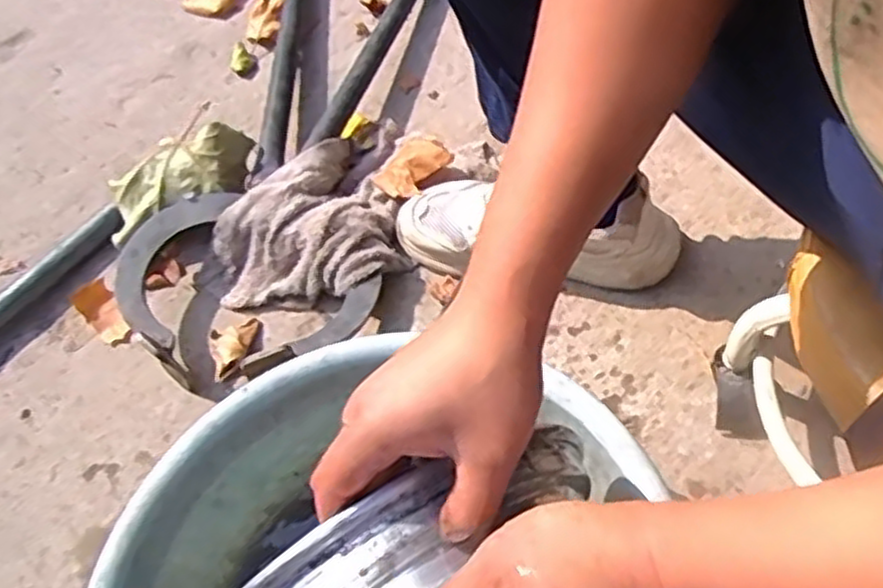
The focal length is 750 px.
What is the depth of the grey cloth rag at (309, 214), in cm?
73.1
